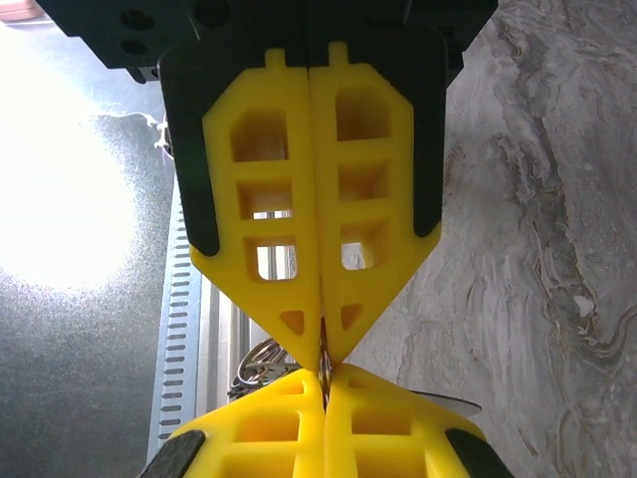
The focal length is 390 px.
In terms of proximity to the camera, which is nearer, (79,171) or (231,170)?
(231,170)

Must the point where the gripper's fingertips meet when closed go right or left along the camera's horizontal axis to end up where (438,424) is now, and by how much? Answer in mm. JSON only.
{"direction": "right", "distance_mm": 19}

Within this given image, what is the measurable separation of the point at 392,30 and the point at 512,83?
0.546m

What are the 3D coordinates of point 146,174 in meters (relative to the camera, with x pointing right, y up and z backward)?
(-0.210, 0.079, -0.469)

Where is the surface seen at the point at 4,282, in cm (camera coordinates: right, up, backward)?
(-33.4, -4.5, -40.8)

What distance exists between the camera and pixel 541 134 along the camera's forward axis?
48.2 cm

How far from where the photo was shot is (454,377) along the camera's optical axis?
1.164 ft

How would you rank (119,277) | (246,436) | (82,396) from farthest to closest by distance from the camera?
(119,277), (82,396), (246,436)

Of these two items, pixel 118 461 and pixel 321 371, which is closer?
pixel 321 371

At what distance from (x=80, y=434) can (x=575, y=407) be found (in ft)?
1.442

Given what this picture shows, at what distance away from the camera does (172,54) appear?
0.071 meters

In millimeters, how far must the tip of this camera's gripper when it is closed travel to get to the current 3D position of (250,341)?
298

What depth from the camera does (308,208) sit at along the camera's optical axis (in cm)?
7.6

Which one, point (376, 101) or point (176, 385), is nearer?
point (376, 101)

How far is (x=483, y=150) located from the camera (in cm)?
47.3

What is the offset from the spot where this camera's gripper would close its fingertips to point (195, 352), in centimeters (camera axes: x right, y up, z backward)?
(-12.0, -7.3, -27.9)

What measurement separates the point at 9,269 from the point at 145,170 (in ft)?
0.584

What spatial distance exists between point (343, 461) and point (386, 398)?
2.1 centimetres

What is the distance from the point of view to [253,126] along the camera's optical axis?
0.077 meters

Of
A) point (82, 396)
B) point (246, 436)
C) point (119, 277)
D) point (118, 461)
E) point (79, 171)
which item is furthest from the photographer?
point (79, 171)

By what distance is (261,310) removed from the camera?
3.16 inches

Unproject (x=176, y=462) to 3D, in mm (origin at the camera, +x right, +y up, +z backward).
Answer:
(-21, -32, -56)

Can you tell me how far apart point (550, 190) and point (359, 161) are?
0.453 meters

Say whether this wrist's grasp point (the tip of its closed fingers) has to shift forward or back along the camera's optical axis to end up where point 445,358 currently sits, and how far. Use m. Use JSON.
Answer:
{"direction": "forward", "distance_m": 0.270}

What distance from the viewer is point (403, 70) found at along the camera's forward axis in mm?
73

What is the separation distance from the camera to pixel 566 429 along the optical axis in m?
0.333

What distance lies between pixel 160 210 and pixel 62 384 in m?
0.199
